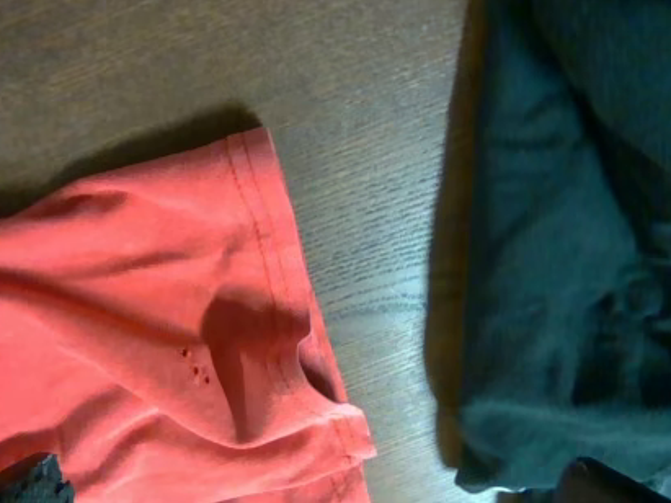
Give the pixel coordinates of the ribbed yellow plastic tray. I don't see the ribbed yellow plastic tray anywhere in the frame.
